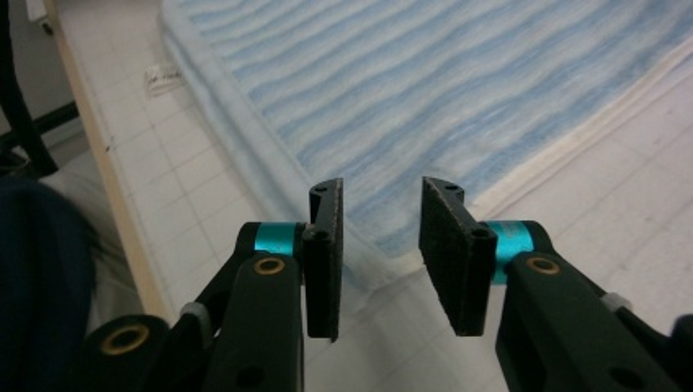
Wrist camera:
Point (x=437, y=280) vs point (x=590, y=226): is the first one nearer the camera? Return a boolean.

true

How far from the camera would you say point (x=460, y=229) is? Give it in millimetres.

74 mm

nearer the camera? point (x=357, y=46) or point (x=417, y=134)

point (x=417, y=134)

